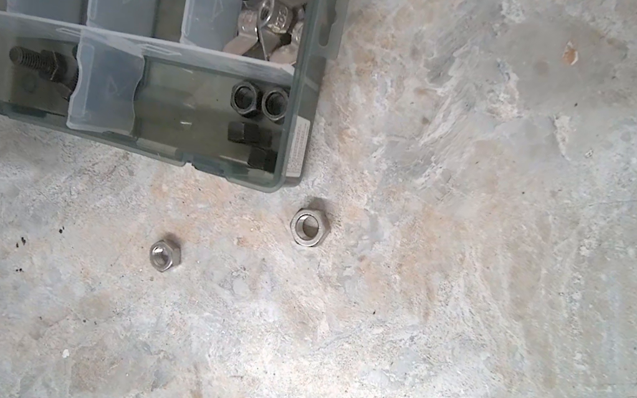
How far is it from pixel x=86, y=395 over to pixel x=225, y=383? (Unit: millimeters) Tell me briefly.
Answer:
Best guess: 144 millimeters.
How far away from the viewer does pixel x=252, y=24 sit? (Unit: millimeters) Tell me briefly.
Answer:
Estimated at 289 millimeters.
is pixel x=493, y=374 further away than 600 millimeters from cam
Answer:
No.
